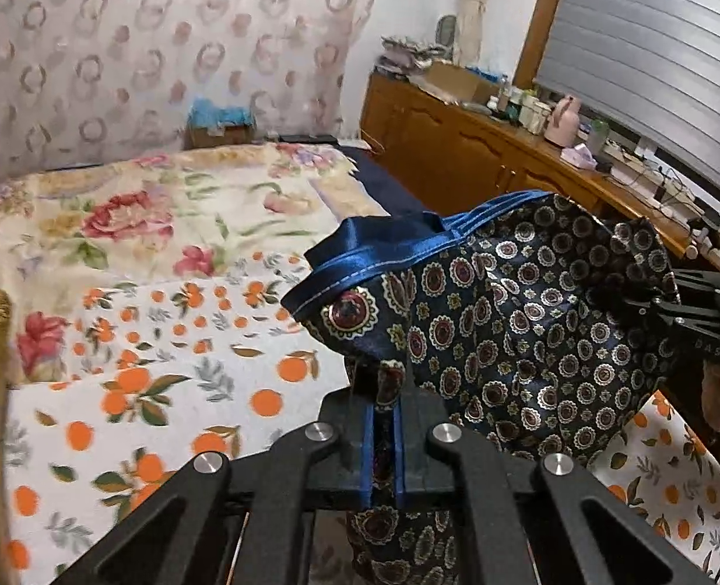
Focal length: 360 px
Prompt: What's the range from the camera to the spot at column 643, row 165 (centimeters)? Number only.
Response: 107.9

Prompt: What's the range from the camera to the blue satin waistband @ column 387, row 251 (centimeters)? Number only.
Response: 10.1

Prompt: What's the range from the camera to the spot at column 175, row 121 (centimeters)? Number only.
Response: 145.6

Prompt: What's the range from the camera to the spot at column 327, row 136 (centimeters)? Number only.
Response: 186.7

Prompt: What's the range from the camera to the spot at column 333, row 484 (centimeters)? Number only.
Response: 6.5

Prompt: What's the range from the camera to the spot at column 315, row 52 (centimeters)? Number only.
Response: 155.6

